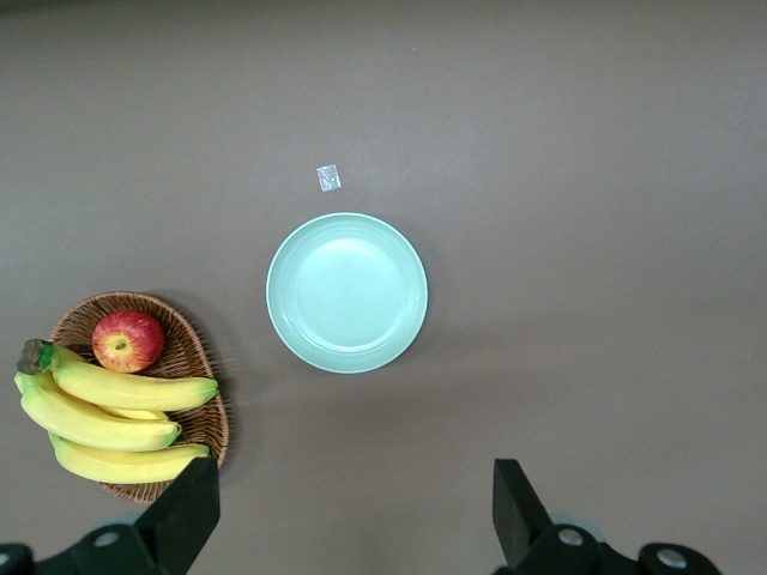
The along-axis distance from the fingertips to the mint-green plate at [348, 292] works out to 0.424 m.
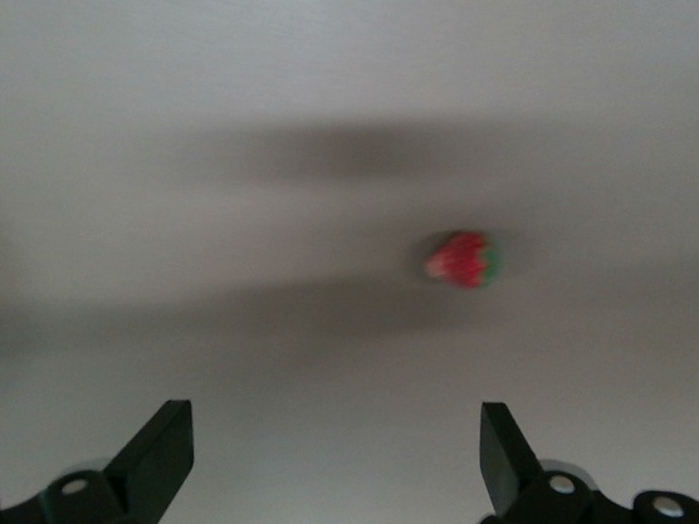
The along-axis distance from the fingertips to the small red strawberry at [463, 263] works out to 0.096 m.
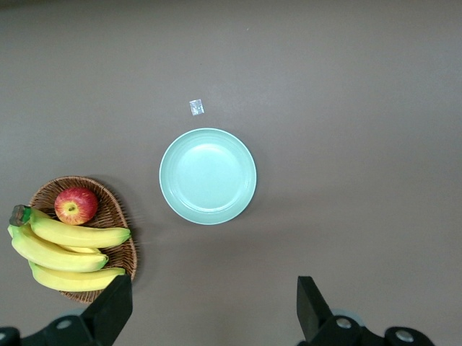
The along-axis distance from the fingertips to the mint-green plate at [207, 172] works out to 0.424 m.
